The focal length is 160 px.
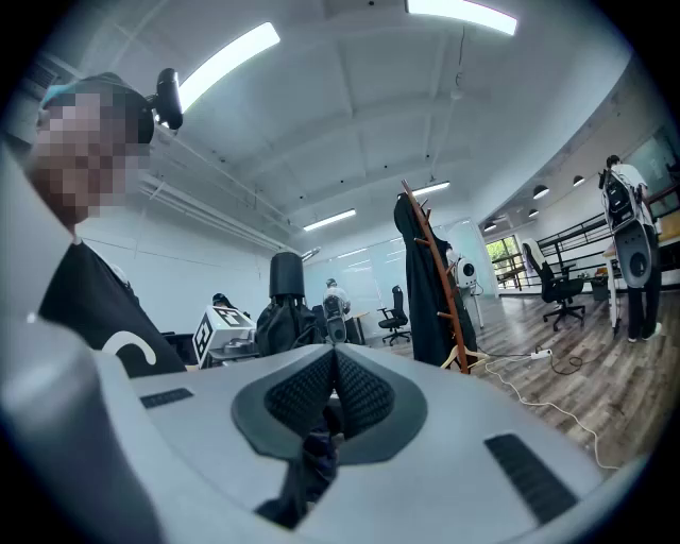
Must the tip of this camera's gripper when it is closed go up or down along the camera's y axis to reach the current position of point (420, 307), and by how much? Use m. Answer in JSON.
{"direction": "down", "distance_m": 0.160}

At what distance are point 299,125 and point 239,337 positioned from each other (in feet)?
9.882

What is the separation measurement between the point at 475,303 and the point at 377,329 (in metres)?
2.279

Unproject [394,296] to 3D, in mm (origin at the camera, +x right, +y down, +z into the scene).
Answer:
(1240, 653, 3467)

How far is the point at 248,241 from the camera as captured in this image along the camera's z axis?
132.39 inches

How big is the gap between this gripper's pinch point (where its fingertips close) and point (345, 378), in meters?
0.026

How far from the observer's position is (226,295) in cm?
255.7

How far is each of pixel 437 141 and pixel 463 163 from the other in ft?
3.835

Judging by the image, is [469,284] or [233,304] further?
[233,304]

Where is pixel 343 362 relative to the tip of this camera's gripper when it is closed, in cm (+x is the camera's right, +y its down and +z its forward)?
(1.0, 0.7, -1.3)

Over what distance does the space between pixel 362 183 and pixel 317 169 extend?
115.3 cm

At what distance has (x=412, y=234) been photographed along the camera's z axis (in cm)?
86.6

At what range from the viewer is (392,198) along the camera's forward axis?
4.195 m

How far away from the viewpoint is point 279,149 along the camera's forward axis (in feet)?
7.665

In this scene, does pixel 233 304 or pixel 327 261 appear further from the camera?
pixel 327 261

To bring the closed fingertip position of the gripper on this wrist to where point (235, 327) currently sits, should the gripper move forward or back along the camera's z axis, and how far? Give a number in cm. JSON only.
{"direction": "forward", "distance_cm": 8.5}

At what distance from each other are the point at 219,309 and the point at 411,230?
37.04 inches

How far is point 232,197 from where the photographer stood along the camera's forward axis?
2.676m

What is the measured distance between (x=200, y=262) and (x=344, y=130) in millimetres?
3307

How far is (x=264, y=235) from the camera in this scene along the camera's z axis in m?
3.232

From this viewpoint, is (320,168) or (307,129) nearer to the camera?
(307,129)

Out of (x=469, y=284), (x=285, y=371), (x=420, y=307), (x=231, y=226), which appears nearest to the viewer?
(x=285, y=371)

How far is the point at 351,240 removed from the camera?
4.588 meters

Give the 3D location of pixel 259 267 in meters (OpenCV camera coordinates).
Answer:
(-1.892, -0.018, 3.572)

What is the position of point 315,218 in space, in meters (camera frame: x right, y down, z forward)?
(-0.710, -1.439, 4.496)

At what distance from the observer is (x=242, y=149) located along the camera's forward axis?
6.874 ft

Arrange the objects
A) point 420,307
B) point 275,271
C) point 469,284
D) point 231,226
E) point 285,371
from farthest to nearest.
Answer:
point 231,226, point 469,284, point 420,307, point 275,271, point 285,371
